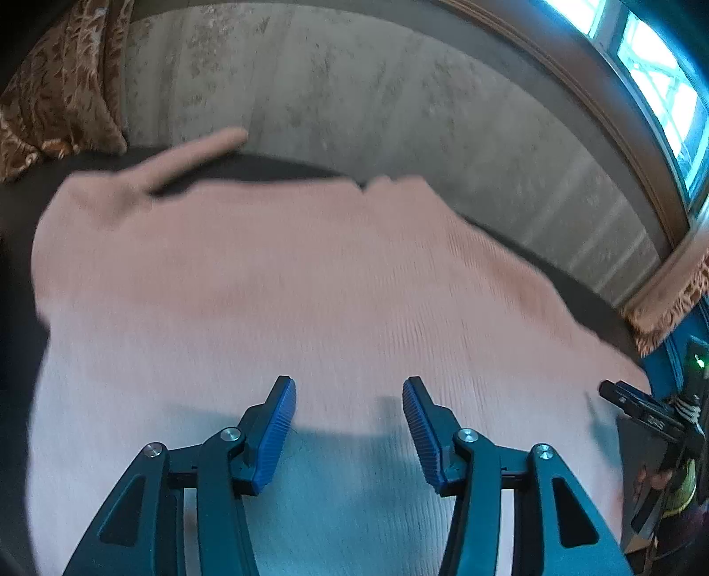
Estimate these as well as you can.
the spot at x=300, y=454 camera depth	10.4 centimetres
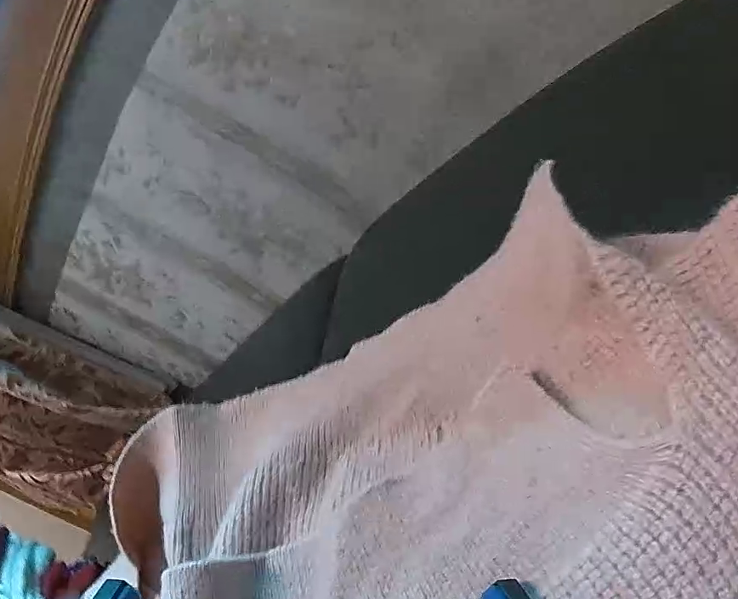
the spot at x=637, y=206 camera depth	18.5 centimetres
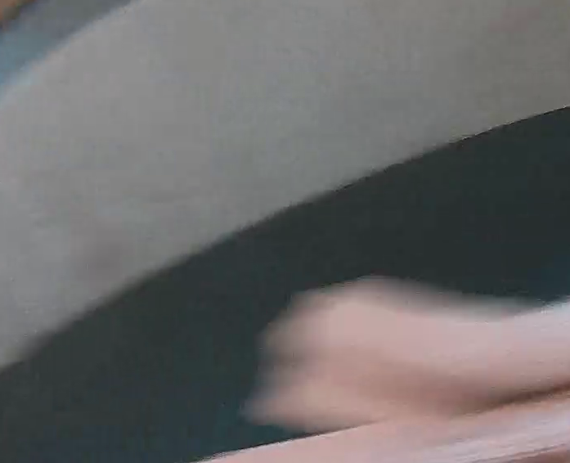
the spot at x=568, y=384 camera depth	19.5 centimetres
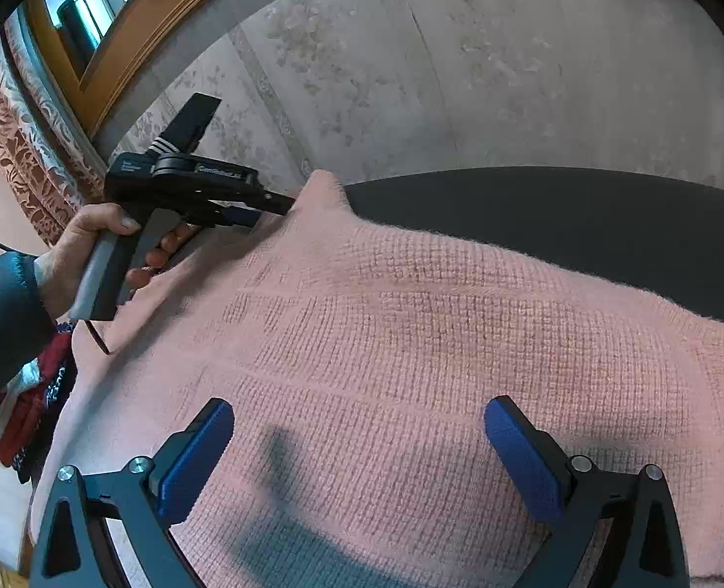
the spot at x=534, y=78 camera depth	17.6 centimetres
